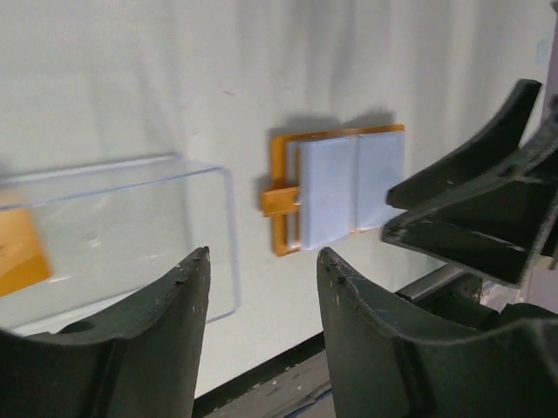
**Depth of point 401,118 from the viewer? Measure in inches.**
~15.4 inches.

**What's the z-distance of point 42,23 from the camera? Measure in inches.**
~7.7 inches.

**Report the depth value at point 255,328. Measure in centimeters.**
~33.6 centimeters.

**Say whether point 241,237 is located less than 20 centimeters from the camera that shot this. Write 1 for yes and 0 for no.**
0

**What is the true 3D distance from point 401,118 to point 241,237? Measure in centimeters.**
~21.4 centimeters.

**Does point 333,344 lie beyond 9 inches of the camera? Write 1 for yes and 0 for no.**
0

